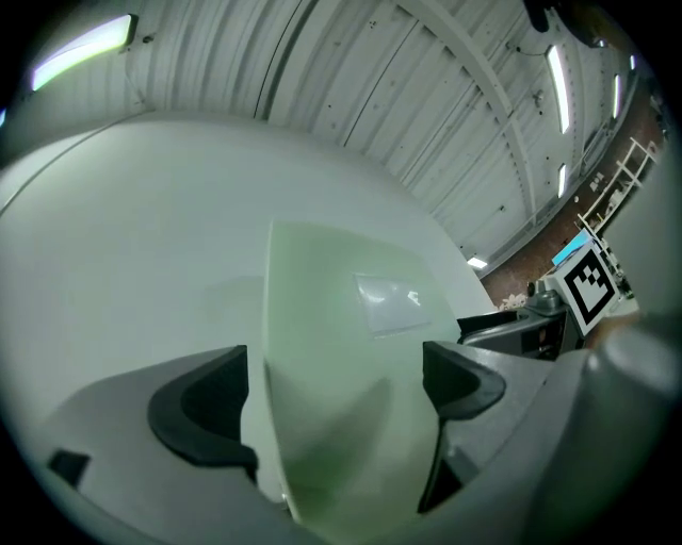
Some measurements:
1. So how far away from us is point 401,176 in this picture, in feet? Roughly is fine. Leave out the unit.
5
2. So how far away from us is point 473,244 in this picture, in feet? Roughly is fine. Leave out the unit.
10
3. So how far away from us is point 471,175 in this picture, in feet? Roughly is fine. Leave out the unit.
5
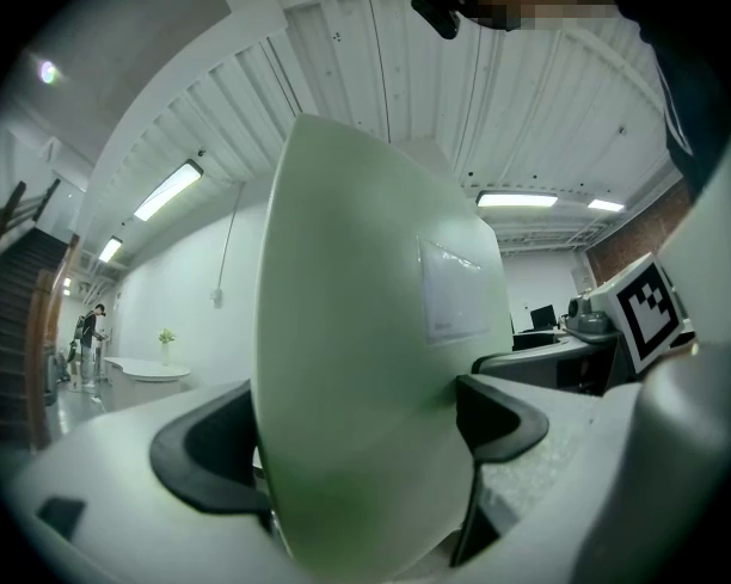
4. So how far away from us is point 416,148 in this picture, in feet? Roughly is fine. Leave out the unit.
5
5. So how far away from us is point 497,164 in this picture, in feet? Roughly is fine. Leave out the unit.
5
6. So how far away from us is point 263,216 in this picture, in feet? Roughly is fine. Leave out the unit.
5
